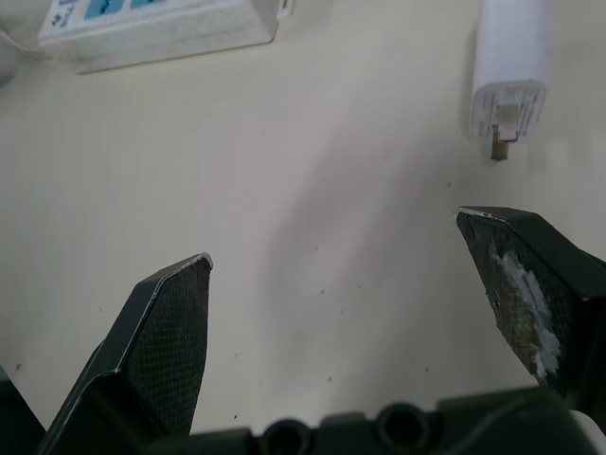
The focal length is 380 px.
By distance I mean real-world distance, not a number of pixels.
Point (150, 367) and point (543, 84) are 141 millimetres apart.
As far as I can tell, point (117, 25) is 224 millimetres from the camera.
From point (117, 25) to point (115, 69) it is 46 millimetres.
Point (352, 356) appears at a camera distance of 138 millimetres.
Point (295, 283) appears at a camera distance of 157 millimetres.
The camera sees point (396, 180) at a depth of 158 millimetres.
From the viewpoint of this photo, point (115, 69) is 263 millimetres away.
From the lens, point (150, 367) is about 66 millimetres away.
